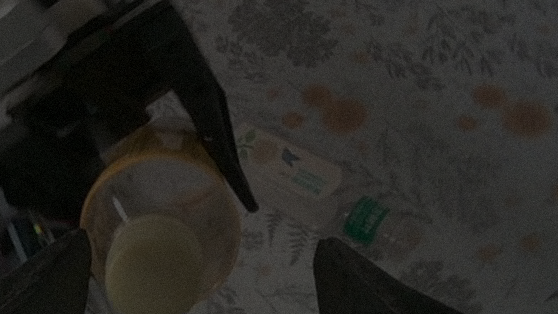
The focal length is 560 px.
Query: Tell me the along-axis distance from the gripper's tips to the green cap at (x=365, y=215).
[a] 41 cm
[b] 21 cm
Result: b
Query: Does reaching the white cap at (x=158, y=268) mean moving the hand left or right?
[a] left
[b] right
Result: a
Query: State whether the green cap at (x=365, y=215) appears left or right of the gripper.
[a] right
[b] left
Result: a
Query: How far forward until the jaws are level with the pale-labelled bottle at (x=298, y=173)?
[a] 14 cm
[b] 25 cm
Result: b
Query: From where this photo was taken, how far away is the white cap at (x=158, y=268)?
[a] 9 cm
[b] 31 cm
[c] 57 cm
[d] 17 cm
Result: d
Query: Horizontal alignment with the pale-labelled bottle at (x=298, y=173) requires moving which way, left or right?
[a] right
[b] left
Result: a
